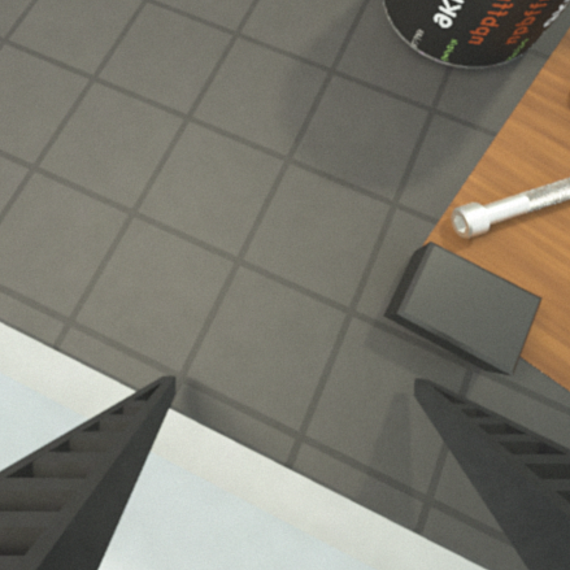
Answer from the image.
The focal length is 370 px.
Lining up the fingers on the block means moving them 2.1 inches to the right and 1.0 inches up.
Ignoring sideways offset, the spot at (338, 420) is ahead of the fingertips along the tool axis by 0.2 inches.
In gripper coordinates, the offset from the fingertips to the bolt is 3.3 inches to the right, 2.4 inches up and 0.7 inches forward.
